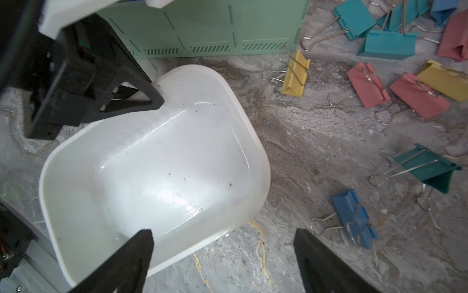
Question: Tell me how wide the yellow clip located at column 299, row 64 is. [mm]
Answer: 29 mm

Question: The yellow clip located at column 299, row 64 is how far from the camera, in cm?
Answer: 21.7 cm

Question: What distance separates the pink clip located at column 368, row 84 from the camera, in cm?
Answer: 19.6 cm

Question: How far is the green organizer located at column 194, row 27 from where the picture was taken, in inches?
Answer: 8.6 in

